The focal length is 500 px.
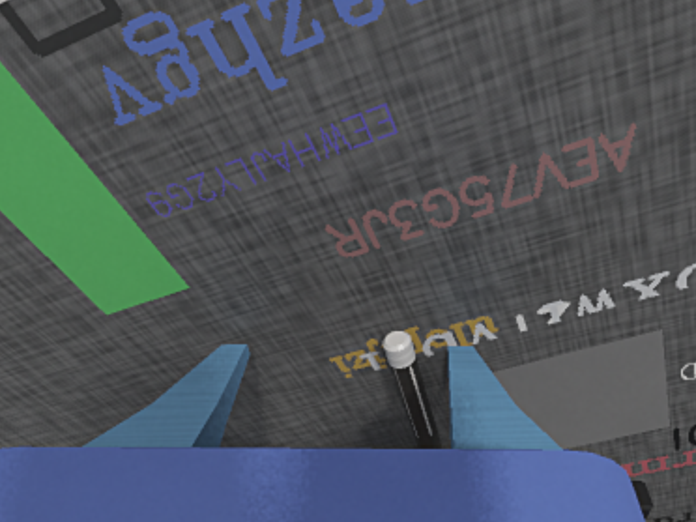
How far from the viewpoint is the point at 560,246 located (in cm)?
12.0

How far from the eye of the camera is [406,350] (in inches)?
5.37

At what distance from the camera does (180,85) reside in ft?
0.362

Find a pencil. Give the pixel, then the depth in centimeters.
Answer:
(412,388), 14.4 centimeters

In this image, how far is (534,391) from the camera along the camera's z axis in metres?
0.151

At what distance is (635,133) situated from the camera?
0.102 meters

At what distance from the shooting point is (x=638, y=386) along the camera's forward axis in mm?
145

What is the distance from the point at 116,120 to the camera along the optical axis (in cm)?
11.7
